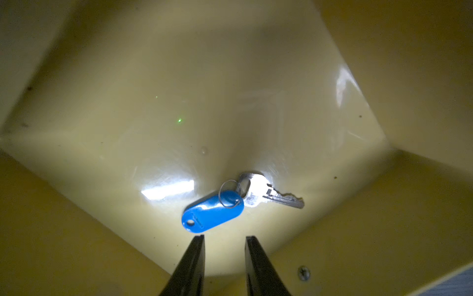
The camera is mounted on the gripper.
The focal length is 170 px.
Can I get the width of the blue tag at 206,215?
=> 21 millimeters.
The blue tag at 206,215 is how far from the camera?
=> 119 millimeters.
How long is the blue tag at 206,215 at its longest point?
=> 47 millimeters.
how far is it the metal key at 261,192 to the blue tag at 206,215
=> 43 millimeters.
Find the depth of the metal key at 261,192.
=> 119 millimeters.
